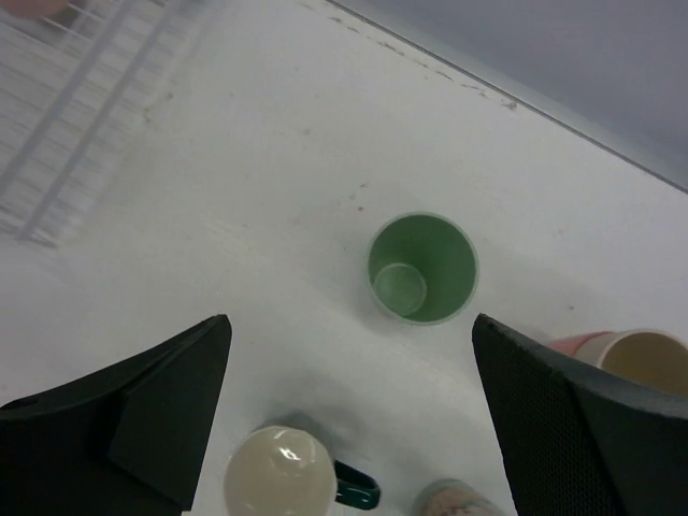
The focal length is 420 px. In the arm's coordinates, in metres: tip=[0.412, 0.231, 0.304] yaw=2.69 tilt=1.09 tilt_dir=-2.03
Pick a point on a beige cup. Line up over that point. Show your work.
Beige cup: at (648, 357)
Going straight down, the gripper lands at: (342, 343)
Error right in the image ~ 0.222 m
Error up in the image ~ -0.013 m
Image right, in the arm's axes = (cos(yaw), sin(yaw)) = (cos(2.69), sin(2.69)) = (-0.900, 0.436)
Image up, in the arm's axes = (-sin(yaw), cos(yaw)) = (-0.436, -0.900)
Move = error right * image right + error up * image up = 0.222 * (-0.900, 0.436) + (-0.013) * (-0.436, -0.900) = (-0.194, 0.108) m
Goal = tip + move = (0.412, 0.231) + (-0.194, 0.108) = (0.218, 0.339) m
Distance to move = sqrt((-0.194)**2 + 0.108**2) = 0.222 m
Lined up already (within 0.02 m)? 0.222 >= 0.02, so no
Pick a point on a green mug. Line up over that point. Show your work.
Green mug: at (421, 257)
Going straight down, the gripper lands at: (342, 343)
Error right in the image ~ 0.076 m
Error up in the image ~ 0.081 m
Image right, in the arm's axes = (cos(yaw), sin(yaw)) = (cos(2.69), sin(2.69)) = (-0.900, 0.436)
Image up, in the arm's axes = (-sin(yaw), cos(yaw)) = (-0.436, -0.900)
Move = error right * image right + error up * image up = 0.076 * (-0.900, 0.436) + 0.081 * (-0.436, -0.900) = (-0.104, -0.040) m
Goal = tip + move = (0.412, 0.231) + (-0.104, -0.040) = (0.308, 0.191) m
Distance to move = sqrt((-0.104)**2 + (-0.040)**2) = 0.111 m
Lined up already (within 0.02 m)? 0.111 >= 0.02, so no
